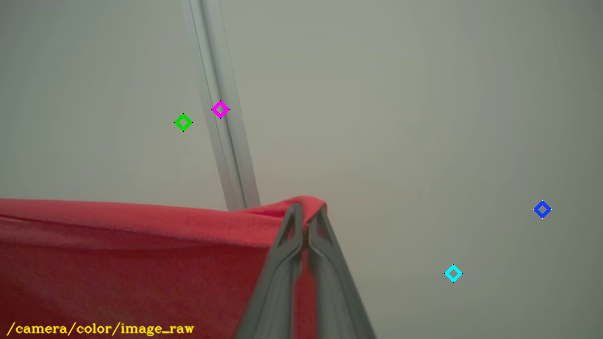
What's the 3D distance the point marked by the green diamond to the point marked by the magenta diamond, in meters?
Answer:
Roughly 0.081 m
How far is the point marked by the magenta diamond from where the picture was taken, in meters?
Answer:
Roughly 0.438 m
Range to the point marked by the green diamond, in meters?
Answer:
Roughly 0.450 m
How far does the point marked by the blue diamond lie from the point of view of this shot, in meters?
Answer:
Roughly 0.385 m
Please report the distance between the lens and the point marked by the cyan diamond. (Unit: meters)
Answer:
Roughly 0.424 m
